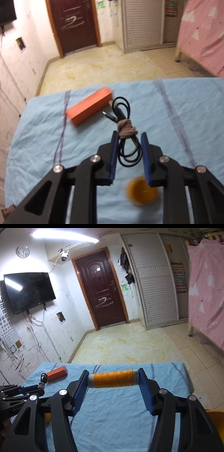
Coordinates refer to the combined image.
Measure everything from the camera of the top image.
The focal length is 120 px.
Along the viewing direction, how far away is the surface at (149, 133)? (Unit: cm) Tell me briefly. The surface at (149, 133) sits 18.6 cm from the camera.
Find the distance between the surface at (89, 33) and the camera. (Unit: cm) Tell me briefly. Looking through the camera, the surface at (89, 33) is about 206.3 cm away.
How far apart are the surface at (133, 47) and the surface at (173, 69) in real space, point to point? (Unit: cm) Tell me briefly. The Euclidean distance from the surface at (133, 47) to the surface at (173, 69) measures 81.9 cm.
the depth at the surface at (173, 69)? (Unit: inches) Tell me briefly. The surface at (173, 69) lies at roughly 60.0 in from the camera.
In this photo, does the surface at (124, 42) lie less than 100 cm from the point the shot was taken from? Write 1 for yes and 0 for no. 0
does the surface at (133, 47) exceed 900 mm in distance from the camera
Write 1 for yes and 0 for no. 1
